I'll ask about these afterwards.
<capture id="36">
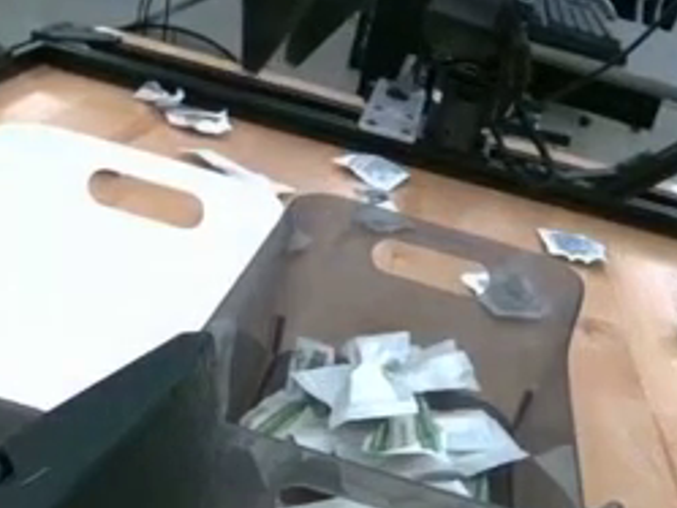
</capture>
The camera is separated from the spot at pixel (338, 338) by 440 mm.
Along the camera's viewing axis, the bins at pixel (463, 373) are 387 mm out.
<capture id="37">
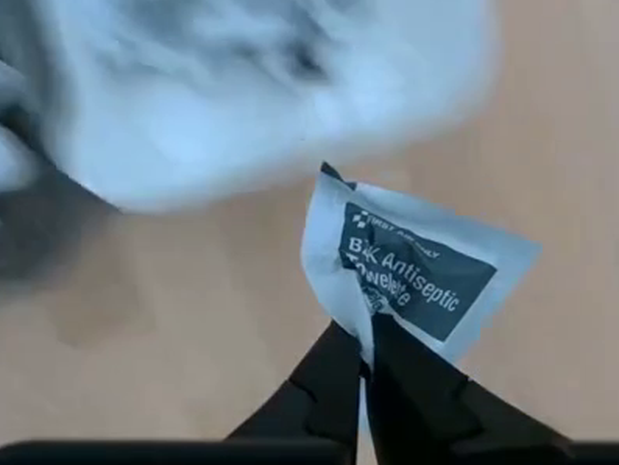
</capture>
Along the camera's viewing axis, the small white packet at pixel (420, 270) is 109 mm out.
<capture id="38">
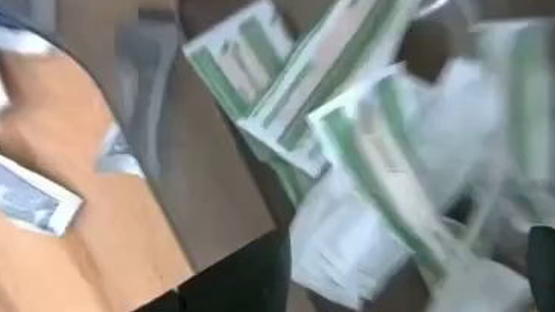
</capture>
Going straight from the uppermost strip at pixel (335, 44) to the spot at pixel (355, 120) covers 27 mm.
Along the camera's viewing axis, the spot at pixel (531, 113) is 159 mm out.
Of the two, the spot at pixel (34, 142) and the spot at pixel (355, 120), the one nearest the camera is the spot at pixel (355, 120).
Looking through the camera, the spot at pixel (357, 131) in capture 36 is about 748 mm away.
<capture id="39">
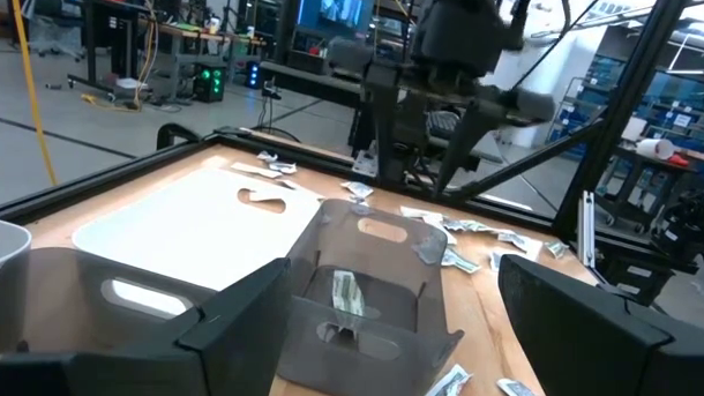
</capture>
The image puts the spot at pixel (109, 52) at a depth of 3895 mm.
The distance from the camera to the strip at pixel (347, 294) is 373 mm.
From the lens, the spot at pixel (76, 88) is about 3580 mm away.
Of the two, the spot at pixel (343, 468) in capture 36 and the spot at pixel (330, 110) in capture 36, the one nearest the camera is the spot at pixel (343, 468) in capture 36.
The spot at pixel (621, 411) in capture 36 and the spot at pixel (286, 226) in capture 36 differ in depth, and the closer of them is the spot at pixel (286, 226) in capture 36.
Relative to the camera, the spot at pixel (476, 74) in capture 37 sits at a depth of 234 mm.
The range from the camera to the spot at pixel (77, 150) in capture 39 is 2425 mm.
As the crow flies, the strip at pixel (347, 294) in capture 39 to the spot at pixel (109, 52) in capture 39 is 4612 mm.
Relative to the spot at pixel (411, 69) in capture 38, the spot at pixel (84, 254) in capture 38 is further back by 60 mm.
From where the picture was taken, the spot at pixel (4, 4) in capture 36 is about 3681 mm away.
